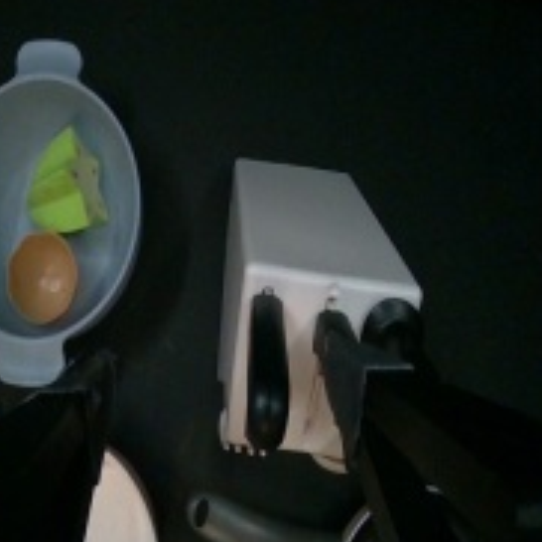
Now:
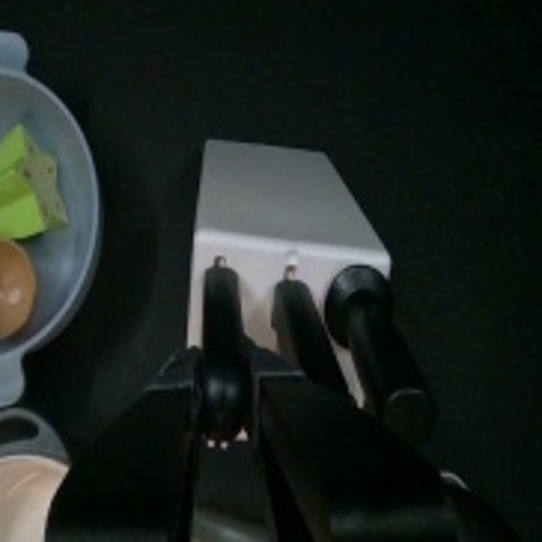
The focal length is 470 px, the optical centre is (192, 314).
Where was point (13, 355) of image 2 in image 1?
[55, 340]
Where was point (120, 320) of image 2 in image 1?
[152, 316]
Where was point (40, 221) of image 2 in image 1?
[84, 218]
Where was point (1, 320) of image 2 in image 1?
[43, 306]
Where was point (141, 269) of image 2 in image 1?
[174, 270]
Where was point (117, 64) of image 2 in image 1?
[161, 76]
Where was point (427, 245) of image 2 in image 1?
[448, 271]
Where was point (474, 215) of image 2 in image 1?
[496, 246]
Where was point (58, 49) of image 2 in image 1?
[106, 58]
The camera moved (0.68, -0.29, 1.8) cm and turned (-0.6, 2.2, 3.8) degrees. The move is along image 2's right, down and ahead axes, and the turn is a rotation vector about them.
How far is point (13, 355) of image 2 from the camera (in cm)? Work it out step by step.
Match in image 1: (55, 340)
Lens distortion: small, but non-square pixels can throw off triangulation
Depth ≈ 24.2 cm
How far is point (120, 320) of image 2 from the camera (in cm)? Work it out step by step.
Match in image 1: (152, 316)
Lens distortion: small
Without the rotation = (152, 316) rotated by (0.6, -2.2, -3.8) degrees = (134, 314)
Parallax in x = 134 - 120 = 14 px
Pixels from centre = 134 - 192 = -58 px
Depth = (focal length × move right - pixels from centre × move ahead) / parallax = (470 × 0.68 - (-58) × 1.8) / 14 = (319.6 - (-104.4)) / 14 = 424 / 14 = 30.3 cm
